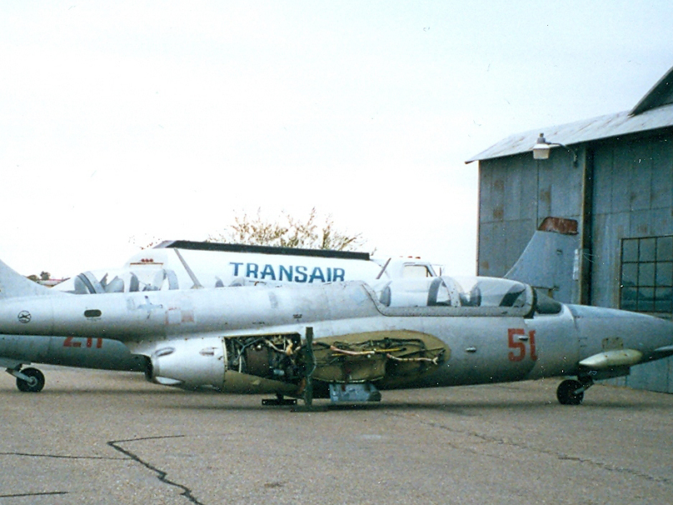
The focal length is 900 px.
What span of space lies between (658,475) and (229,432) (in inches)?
181

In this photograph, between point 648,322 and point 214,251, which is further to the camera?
point 214,251

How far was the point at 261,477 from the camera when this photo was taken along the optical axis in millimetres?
7410

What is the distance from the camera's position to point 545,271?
60.0 ft

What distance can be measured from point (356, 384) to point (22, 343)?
221 inches

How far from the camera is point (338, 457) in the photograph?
8.58 meters

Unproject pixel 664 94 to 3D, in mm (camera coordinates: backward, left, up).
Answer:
(-18564, -6557, 3165)

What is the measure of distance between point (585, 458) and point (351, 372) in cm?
466

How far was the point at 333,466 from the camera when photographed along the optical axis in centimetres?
809

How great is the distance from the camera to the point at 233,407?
1337cm

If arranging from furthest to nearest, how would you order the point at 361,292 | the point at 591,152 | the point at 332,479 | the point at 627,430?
the point at 591,152, the point at 361,292, the point at 627,430, the point at 332,479

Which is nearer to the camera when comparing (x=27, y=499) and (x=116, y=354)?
(x=27, y=499)

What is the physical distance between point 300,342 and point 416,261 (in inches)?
385

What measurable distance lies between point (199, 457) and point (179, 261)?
1080 centimetres

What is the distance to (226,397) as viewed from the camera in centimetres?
1510

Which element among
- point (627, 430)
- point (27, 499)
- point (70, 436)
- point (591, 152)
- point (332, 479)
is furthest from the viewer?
point (591, 152)

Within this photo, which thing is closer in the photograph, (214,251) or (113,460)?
(113,460)

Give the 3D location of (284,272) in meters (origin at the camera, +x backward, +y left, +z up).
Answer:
(-20.85, 1.22, -0.48)

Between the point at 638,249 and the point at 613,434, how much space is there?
8.34 m

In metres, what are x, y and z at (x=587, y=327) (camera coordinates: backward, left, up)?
(-14.52, -3.96, -1.20)

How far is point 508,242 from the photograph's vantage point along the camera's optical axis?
72.9 feet

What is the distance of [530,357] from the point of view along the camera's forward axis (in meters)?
14.0

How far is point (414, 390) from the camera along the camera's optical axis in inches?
655
